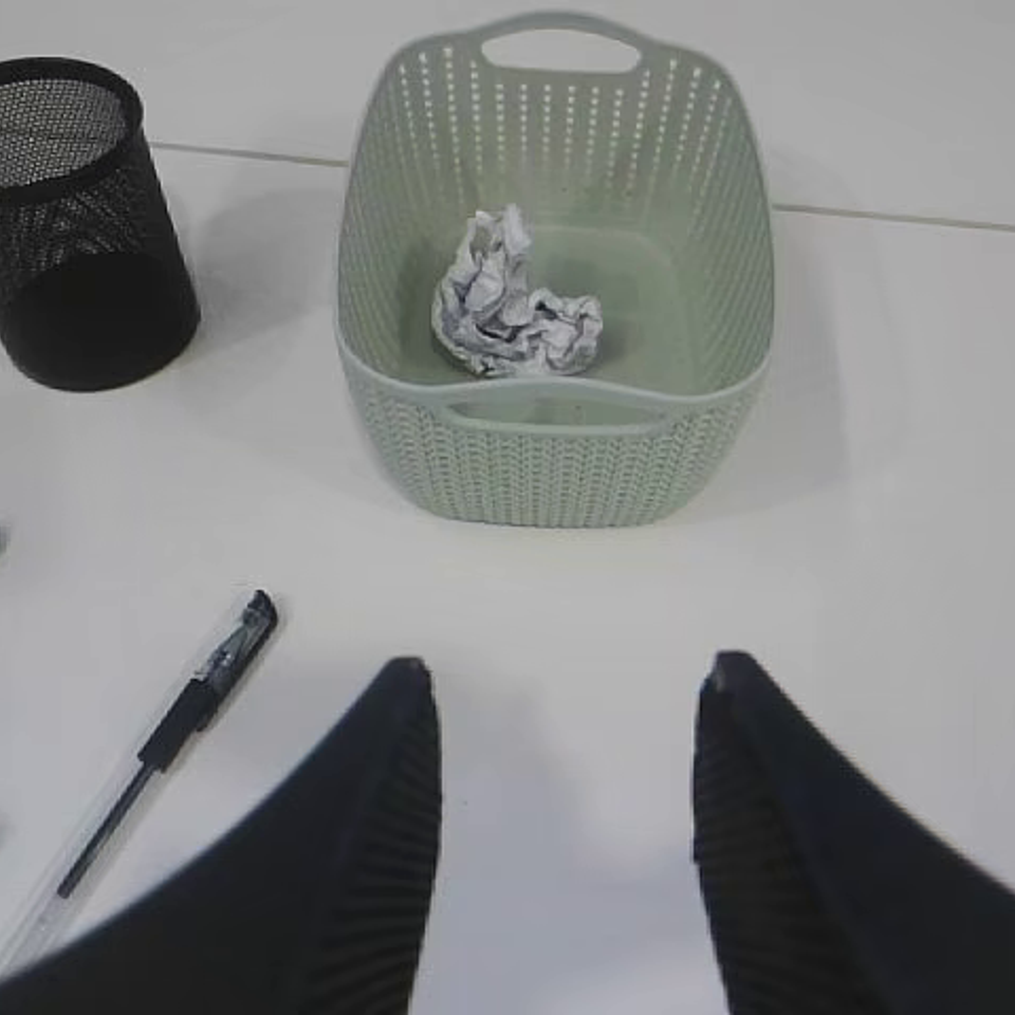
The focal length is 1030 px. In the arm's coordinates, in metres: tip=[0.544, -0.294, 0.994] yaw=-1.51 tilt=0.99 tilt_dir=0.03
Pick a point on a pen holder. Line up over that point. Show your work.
Pen holder: pixel (26, 153)
Where the gripper would land: (520, 956)
Offset right in the picture ≈ -0.204 m
Offset up in the picture ≈ 0.297 m
Picture right, in the arm's axes = (cos(yaw), sin(yaw)) = (cos(-1.51), sin(-1.51)) = (0.061, -0.998)
Picture up, in the arm's axes = (-sin(yaw), cos(yaw)) = (0.998, 0.061)
Move = offset right × picture right + offset up × picture up = -0.204 × (0.061, -0.998) + 0.297 × (0.998, 0.061) = (0.284, 0.222) m
Target = tip + move = (0.544, -0.294) + (0.284, 0.222) = (0.828, -0.072) m
Length of the move = √(0.284² + 0.222²) = 0.360 m
Lined up before the move (within 0.02 m)? 0.360 ≥ 0.02, so no
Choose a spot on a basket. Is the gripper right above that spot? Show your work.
Basket: pixel (633, 168)
Where the gripper would land: (520, 956)
Offset right in the picture ≈ 0.050 m
Offset up in the picture ≈ 0.337 m
Picture right, in the arm's axes = (cos(yaw), sin(yaw)) = (cos(-1.51), sin(-1.51)) = (0.061, -0.998)
Picture up, in the arm's axes = (-sin(yaw), cos(yaw)) = (0.998, 0.061)
Move = offset right × picture right + offset up × picture up = 0.050 × (0.061, -0.998) + 0.337 × (0.998, 0.061) = (0.339, -0.029) m
Target = tip + move = (0.544, -0.294) + (0.339, -0.029) = (0.883, -0.323) m
Length of the move = √(0.339² + (-0.029)²) = 0.340 m
Lined up (within 0.02 m)? 0.340 ≥ 0.02, so no
